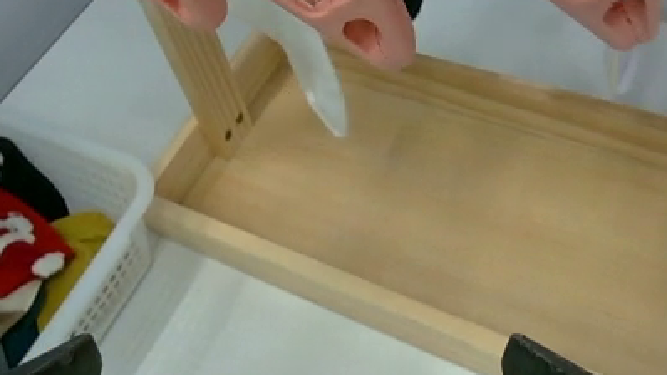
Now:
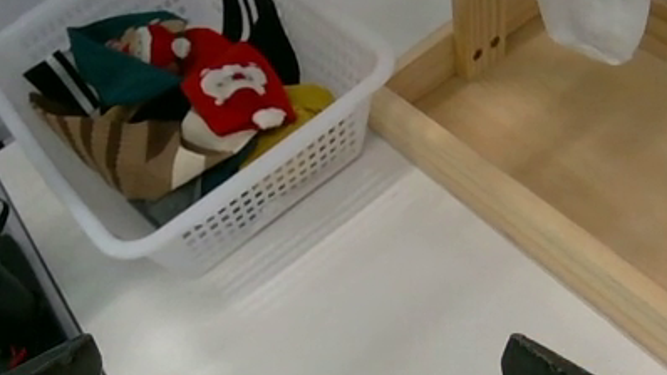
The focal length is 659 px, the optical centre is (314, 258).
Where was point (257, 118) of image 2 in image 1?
[36, 268]
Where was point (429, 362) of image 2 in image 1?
out of view
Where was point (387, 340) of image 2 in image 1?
out of view
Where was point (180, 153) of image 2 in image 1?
out of view
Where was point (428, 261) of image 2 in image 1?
[248, 347]
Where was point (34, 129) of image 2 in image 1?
out of view
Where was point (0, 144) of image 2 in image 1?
out of view
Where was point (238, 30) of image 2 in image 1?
out of view
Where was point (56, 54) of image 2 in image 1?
out of view
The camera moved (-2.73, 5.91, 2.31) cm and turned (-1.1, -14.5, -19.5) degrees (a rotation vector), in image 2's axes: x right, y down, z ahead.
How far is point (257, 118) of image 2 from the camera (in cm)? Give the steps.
In image 1: (36, 268)
Lens distortion: small
With the camera's turn undone = (36, 268) rotated by (1.1, 14.5, 19.5) degrees = (227, 195)
Shift in y = 195 − 118 = 77 px
Pixels from centre = 195 − 258 = -63 px
Depth = (focal length × move down − pixels from centre × move ahead) ÷ shift = (659 × 5.91 − (-63) × 2.31) ÷ 77 = (3894.69 − (-145.53)) ÷ 77 = 4040.22 ÷ 77 = 52.5 cm
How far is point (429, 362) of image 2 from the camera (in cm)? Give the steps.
In image 1: out of view, so can't triangulate
Depth ≈ 46.0 cm
